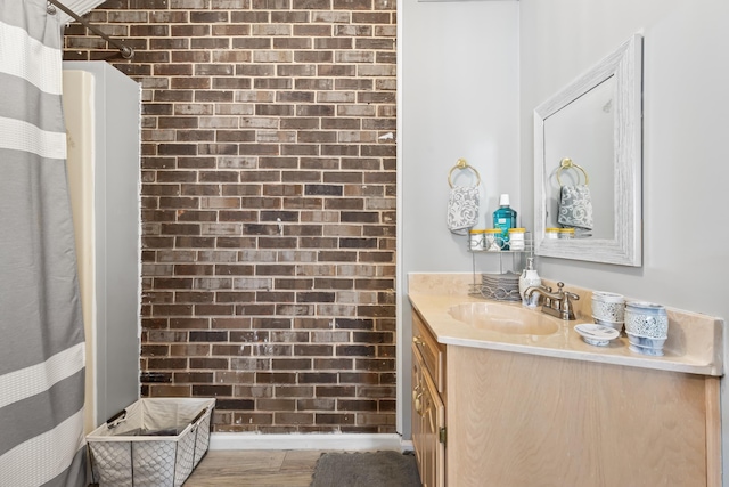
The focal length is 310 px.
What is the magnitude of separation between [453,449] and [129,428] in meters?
1.68

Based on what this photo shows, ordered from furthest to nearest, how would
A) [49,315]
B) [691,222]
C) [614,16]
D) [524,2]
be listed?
[524,2]
[49,315]
[614,16]
[691,222]

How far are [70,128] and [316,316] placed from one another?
1.48 metres

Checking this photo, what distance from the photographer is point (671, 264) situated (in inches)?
32.9

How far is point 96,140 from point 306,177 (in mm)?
999

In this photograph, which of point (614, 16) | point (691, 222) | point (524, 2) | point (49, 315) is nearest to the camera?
point (691, 222)

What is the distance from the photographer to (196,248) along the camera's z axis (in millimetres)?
1730

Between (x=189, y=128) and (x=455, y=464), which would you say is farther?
(x=189, y=128)

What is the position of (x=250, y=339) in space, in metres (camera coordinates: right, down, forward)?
(-0.64, 0.54, 1.74)

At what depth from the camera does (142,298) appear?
1732 millimetres

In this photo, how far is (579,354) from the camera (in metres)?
0.80

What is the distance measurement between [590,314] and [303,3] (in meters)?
2.05

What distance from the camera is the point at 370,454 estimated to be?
1655 mm

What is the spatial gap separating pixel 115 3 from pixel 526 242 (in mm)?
2611

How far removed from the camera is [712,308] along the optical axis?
2.43ft

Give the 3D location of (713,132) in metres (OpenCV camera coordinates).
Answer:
(0.83, -0.26, 0.74)

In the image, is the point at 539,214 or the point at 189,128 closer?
the point at 539,214

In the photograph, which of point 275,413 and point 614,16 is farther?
point 275,413

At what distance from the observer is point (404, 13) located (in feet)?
5.53

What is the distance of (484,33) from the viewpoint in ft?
5.50

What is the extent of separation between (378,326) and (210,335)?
0.95 m

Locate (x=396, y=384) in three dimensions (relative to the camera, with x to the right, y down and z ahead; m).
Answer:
(0.18, 0.79, 1.72)

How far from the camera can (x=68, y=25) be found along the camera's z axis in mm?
1737
